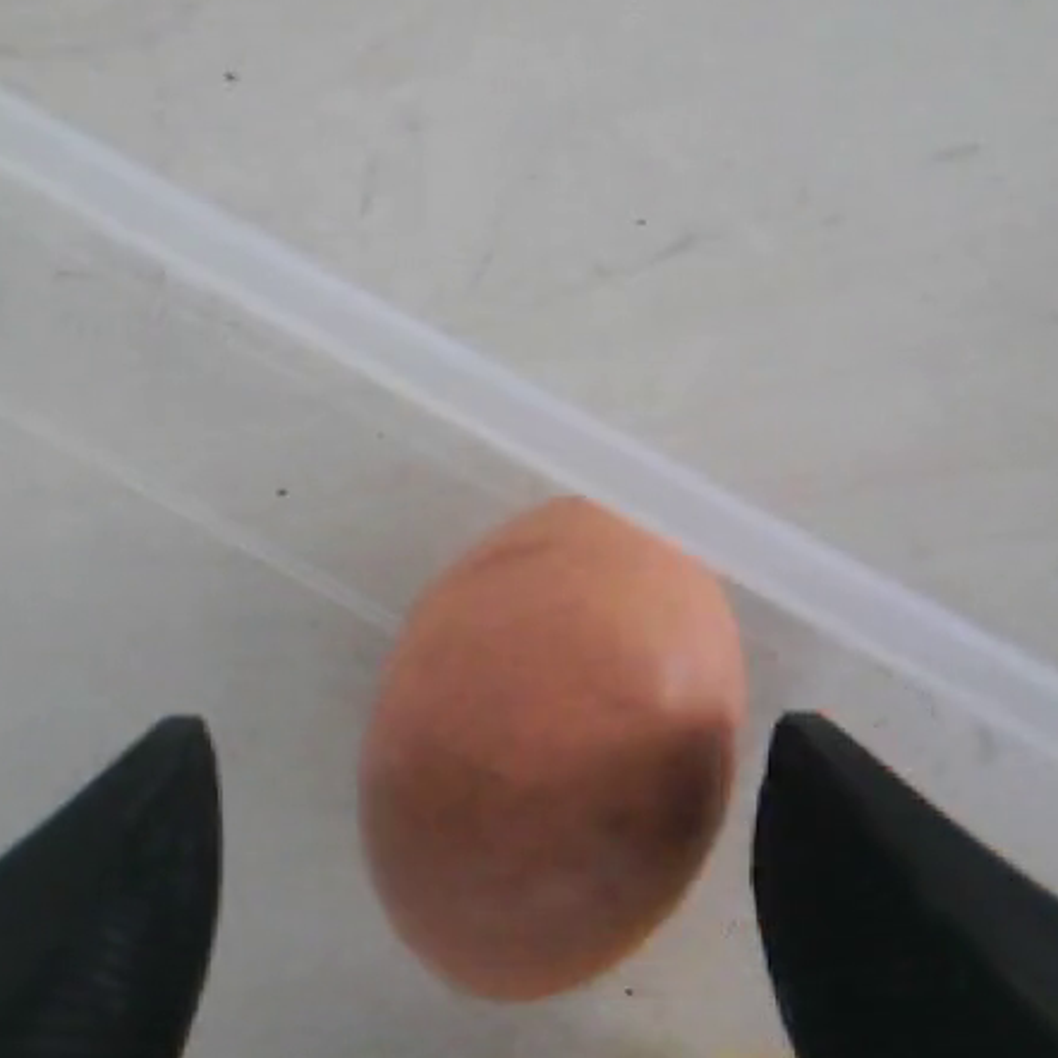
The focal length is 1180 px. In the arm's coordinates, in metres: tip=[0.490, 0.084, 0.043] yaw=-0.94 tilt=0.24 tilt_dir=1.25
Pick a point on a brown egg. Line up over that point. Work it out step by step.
Brown egg: pixel (549, 740)
Spot straight below the gripper: (501, 801)
Error right in the image ≈ 0.005 m
Error up in the image ≈ 0.009 m
Image right, in the arm's axes = (cos(yaw), sin(yaw)) = (cos(-0.94), sin(-0.94)) = (0.590, -0.808)
Image up, in the arm's axes = (-sin(yaw), cos(yaw)) = (0.808, 0.590)
Move = error right · image right + error up · image up = 0.005 · (0.590, -0.808) + 0.009 · (0.808, 0.590) = (0.010, 0.001) m
Goal = tip + move = (0.490, 0.084) + (0.010, 0.001) = (0.500, 0.085) m
Length of the move = √(0.010² + 0.001²) = 0.010 m
Lined up before moving (within 0.02 m)? 0.010 < 0.02, so yes
